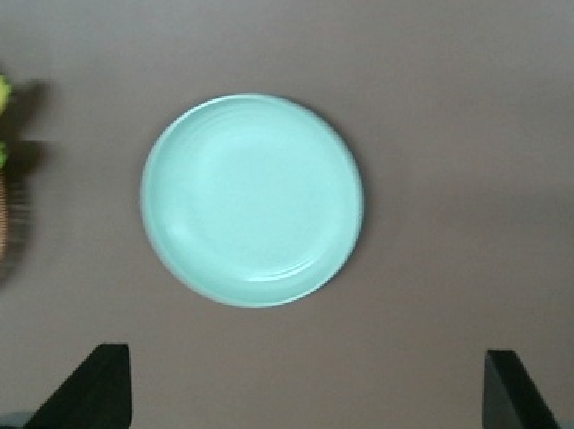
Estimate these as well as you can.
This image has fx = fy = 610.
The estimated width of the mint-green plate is 20.2 centimeters.
